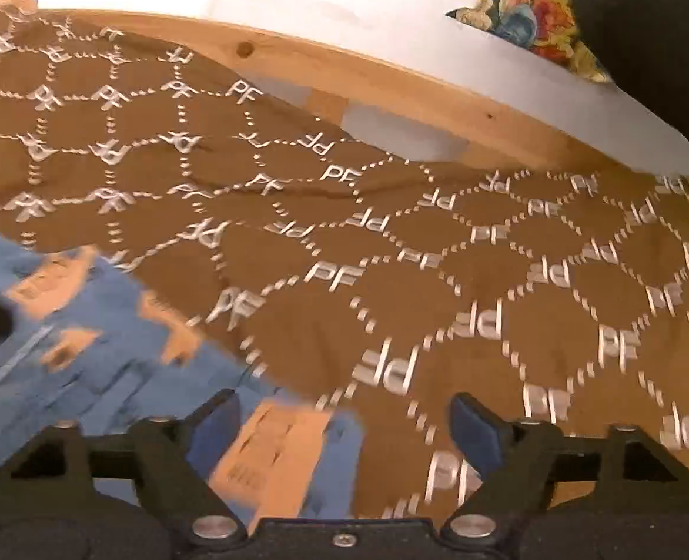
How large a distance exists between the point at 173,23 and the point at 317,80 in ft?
0.619

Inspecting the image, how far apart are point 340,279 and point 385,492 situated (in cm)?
13.4

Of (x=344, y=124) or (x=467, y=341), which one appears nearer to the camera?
(x=467, y=341)

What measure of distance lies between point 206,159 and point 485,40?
356 millimetres

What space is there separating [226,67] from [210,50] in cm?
3.3

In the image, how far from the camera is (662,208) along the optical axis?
0.320 metres

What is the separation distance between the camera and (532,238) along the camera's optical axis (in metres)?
0.326

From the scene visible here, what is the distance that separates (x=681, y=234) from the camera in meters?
0.296

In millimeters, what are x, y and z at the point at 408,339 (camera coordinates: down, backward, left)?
(34, -253, -37)

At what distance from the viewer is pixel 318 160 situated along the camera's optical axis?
16.55 inches

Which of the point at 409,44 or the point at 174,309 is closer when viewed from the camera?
the point at 174,309

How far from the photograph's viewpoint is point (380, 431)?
219mm

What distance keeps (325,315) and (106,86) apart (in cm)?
33.5

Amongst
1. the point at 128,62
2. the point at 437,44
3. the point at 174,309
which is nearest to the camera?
the point at 174,309

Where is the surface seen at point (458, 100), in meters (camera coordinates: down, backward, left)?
(-0.194, -0.435, -0.122)

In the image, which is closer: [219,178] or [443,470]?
[443,470]

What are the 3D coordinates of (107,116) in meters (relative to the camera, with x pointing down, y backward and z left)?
(-0.159, -0.358, 0.227)

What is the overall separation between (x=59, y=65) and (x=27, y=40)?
0.190 ft

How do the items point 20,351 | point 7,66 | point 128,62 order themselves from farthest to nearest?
point 128,62, point 7,66, point 20,351

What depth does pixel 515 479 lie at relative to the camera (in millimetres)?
65

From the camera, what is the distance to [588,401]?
0.744 ft

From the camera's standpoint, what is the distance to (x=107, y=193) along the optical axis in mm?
313

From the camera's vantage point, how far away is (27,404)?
158 millimetres
